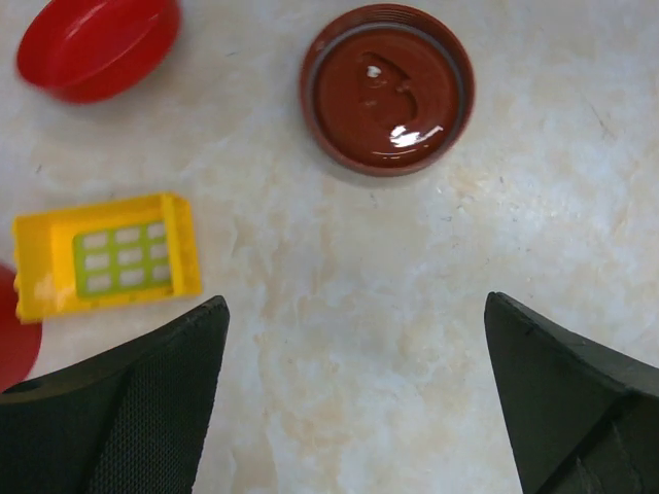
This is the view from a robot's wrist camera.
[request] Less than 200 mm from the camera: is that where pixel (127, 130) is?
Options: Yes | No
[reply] No
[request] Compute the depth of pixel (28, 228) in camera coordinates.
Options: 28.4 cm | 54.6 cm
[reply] 28.4 cm
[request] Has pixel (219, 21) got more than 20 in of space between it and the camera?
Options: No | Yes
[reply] No
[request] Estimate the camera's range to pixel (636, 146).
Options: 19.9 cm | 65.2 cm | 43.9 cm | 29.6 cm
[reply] 29.6 cm
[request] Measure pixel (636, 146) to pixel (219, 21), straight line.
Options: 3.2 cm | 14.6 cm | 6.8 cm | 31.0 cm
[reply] 31.0 cm
